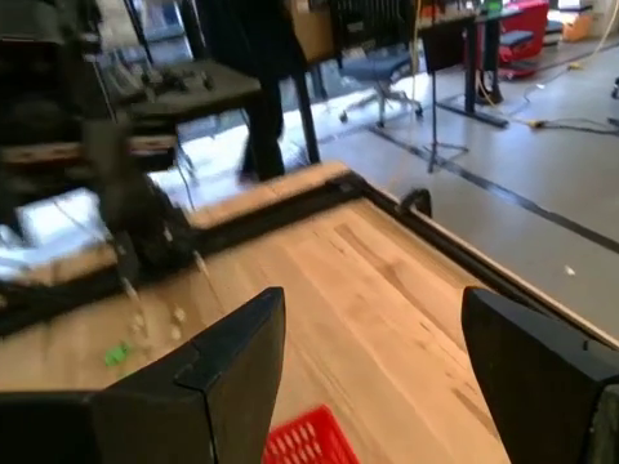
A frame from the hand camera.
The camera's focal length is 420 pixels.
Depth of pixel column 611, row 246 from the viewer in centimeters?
177.5 cm
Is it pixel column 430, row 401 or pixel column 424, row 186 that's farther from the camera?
Pixel column 424, row 186
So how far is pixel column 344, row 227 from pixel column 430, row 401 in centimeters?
34.5 cm
